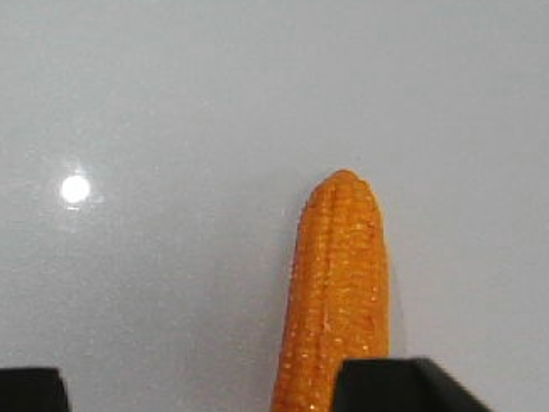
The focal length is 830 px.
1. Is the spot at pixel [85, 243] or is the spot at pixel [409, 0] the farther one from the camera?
The spot at pixel [409, 0]
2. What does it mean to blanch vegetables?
Boil briefly, then cool in ice water.
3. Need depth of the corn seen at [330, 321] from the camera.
13.2 in
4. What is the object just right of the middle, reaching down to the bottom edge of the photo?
It looks like an ear of corn.
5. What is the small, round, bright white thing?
It looks like a light reflecting off the shiny surface.
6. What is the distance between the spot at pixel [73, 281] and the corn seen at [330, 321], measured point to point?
5.0 in
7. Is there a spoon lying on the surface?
No, there is no spoon in view.
